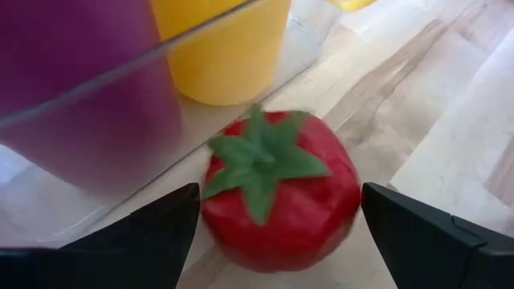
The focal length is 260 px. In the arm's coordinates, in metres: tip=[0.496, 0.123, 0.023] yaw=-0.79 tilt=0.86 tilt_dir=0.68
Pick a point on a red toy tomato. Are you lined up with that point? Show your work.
Red toy tomato: pixel (281, 197)
Spot straight below the gripper: (283, 192)
Error right in the image ~ -0.006 m
Error up in the image ~ -0.011 m
Image right, in the arm's axes = (cos(yaw), sin(yaw)) = (cos(-0.79), sin(-0.79)) = (0.704, -0.710)
Image up, in the arm's axes = (-sin(yaw), cos(yaw)) = (0.710, 0.704)
Move = error right * image right + error up * image up = -0.006 * (0.704, -0.710) + (-0.011) * (0.710, 0.704) = (-0.012, -0.003) m
New position = tip + move = (0.496, 0.123) + (-0.012, -0.003) = (0.484, 0.120) m
Distance to move = sqrt((-0.012)**2 + (-0.003)**2) = 0.012 m
Lined up (within 0.02 m)? 0.012 < 0.02, so yes
